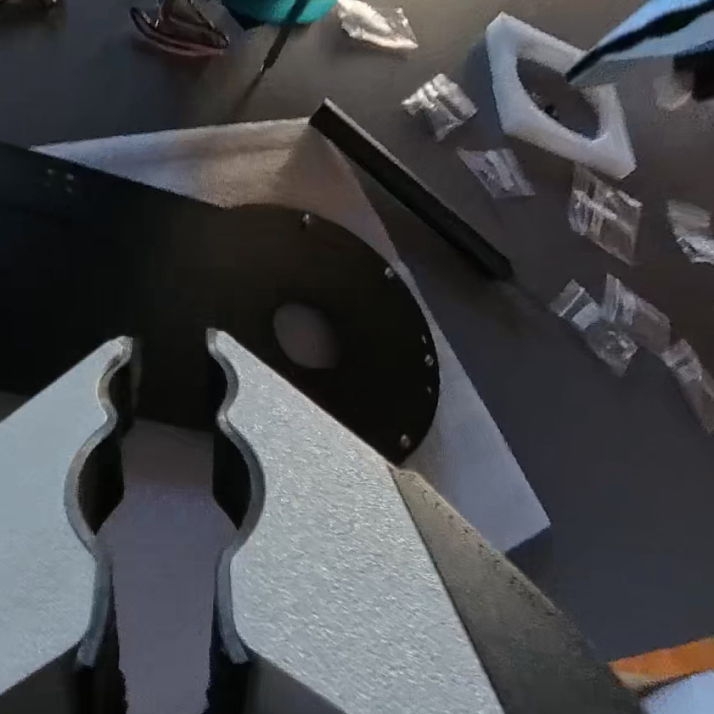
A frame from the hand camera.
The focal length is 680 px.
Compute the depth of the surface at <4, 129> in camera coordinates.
Around 32.2 centimeters
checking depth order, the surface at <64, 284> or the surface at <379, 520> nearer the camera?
The surface at <379, 520>
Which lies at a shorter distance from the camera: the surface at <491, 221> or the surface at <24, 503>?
The surface at <24, 503>
